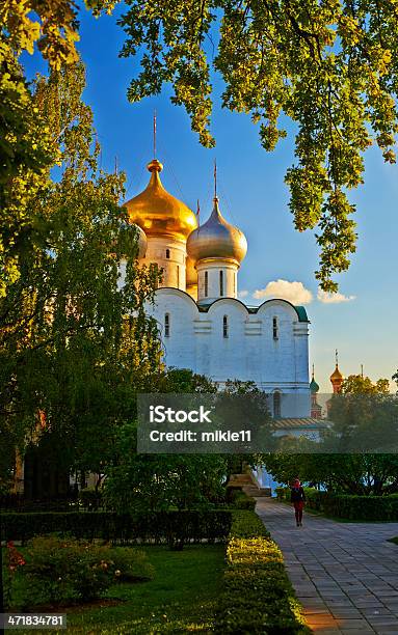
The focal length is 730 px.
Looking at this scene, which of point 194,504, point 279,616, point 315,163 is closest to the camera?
point 279,616

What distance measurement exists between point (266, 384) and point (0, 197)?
40990 millimetres

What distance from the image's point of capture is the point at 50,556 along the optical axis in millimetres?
8562

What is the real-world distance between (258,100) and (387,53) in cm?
173

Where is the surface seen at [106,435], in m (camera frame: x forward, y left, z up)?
(19.00, 2.42, -3.09)

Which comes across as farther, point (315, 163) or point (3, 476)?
point (3, 476)

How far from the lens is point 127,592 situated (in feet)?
30.7

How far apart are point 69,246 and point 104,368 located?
287 centimetres

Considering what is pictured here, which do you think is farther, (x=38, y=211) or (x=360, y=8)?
(x=38, y=211)

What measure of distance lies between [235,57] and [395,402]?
832 inches

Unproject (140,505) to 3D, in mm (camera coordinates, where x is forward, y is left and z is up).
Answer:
(14469, 1159, -3757)

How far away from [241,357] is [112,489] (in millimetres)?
30507

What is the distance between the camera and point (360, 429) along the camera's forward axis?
85.4 ft

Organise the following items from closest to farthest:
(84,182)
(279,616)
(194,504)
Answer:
(279,616)
(194,504)
(84,182)

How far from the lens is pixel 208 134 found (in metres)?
7.82

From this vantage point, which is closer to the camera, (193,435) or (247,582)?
(247,582)

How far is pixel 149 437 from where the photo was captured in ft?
48.6

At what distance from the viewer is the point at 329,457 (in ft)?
78.9

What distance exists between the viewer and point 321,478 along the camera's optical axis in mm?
24922

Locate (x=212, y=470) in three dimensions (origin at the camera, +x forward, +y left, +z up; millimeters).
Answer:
(14977, -279, -3161)

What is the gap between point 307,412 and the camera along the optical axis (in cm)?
4481

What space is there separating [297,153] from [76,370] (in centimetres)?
798

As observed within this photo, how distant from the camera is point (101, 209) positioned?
16406 millimetres
